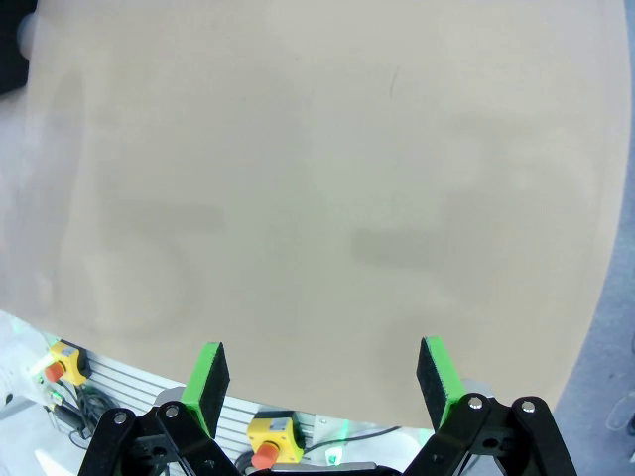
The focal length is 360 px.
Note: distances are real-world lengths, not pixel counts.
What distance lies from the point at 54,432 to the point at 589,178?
1370 mm

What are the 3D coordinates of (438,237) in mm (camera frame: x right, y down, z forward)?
(107, -7, 311)

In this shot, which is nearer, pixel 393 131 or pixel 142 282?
pixel 393 131

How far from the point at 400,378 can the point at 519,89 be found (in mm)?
305

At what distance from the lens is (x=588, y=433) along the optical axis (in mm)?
1245

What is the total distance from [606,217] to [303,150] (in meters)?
0.30

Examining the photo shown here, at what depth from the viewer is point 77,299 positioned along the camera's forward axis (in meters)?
0.42

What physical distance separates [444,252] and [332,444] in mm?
404

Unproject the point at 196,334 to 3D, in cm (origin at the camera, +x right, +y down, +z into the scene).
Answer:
(-13.9, 10.3, 39.2)

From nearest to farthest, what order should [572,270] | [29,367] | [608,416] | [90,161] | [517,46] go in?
[517,46] < [572,270] < [90,161] < [29,367] < [608,416]

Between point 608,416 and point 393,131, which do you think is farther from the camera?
point 608,416

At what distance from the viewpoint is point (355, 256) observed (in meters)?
0.33

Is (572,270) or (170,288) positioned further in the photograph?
(170,288)

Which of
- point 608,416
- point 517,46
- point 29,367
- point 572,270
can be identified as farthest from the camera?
point 608,416

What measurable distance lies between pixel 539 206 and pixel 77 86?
51.9cm

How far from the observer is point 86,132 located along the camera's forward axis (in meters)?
0.35

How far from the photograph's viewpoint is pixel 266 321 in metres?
0.37

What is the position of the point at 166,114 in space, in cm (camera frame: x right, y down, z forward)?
(-15.4, -13.2, 32.9)

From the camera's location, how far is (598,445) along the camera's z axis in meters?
1.25

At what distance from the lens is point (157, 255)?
37.4 centimetres

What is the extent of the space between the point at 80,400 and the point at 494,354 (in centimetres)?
84.7

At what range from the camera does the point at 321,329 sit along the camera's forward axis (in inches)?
14.11

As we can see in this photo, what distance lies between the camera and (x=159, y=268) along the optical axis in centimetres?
37.9
